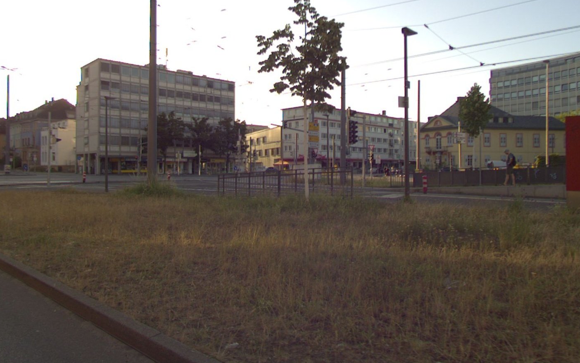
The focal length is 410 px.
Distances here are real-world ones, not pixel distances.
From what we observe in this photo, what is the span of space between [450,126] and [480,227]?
77.6 meters

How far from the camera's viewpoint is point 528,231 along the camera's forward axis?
6472 millimetres

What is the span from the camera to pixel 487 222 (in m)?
7.66

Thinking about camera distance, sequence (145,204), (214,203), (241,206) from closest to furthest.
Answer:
(241,206), (214,203), (145,204)

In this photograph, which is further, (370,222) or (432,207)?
(432,207)

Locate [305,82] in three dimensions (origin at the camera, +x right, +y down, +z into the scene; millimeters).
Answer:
(406, -2624, 11100)

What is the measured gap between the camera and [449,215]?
8.73 metres

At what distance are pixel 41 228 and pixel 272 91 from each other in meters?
6.27

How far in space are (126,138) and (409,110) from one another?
70.4m

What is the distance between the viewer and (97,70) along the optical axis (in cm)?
6973

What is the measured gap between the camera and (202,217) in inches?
410

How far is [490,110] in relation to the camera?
890 inches

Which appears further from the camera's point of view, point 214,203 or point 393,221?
point 214,203

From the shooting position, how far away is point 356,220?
9038 mm

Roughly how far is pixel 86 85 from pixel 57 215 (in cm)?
7115

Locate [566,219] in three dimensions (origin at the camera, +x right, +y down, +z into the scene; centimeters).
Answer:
(528, 69, 803)

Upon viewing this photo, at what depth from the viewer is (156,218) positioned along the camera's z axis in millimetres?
10863

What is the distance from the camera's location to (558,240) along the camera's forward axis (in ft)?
20.5

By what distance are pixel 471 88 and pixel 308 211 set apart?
1659cm

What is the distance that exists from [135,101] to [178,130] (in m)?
9.57

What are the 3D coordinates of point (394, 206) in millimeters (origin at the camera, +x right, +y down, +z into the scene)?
(2661, 597, 10582)

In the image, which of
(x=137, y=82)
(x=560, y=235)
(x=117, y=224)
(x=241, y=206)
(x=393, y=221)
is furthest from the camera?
(x=137, y=82)

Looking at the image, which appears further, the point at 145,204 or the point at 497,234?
the point at 145,204
